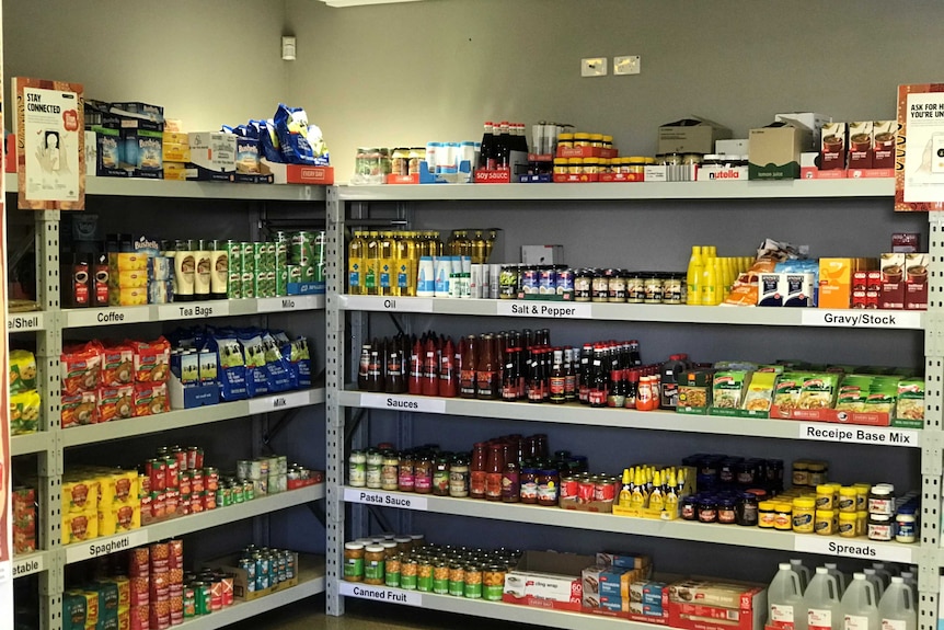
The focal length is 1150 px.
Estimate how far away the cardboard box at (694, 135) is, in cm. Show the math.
Edge pixels: (657, 135), (732, 135)
Physical size ≈ 32.4 cm
Apparent size = 732 − 657 = 75 px
Depth = focal length × physical size ÷ apparent size = 1150 × 32.4 ÷ 75 = 496.8 cm
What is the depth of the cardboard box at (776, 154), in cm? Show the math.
Edge pixels: (748, 141), (813, 141)
Physical size ≈ 26.0 cm
Apparent size = 813 − 748 = 65 px
Depth = focal length × physical size ÷ apparent size = 1150 × 26.0 ÷ 65 = 460.0 cm
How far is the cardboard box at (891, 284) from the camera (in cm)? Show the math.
Edge pixels: (892, 252), (891, 308)
Physical size ≈ 21.6 cm
Apparent size = √((892 − 891)² + (308 − 252)²) = 56 px
Depth = focal length × physical size ÷ apparent size = 1150 × 21.6 ÷ 56 = 443.6 cm
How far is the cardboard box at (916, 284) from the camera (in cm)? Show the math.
Edge pixels: (917, 253), (916, 309)
Physical size ≈ 21.5 cm
Apparent size = √((917 − 916)² + (309 − 253)²) = 56 px
Depth = focal length × physical size ÷ apparent size = 1150 × 21.5 ÷ 56 = 441.5 cm
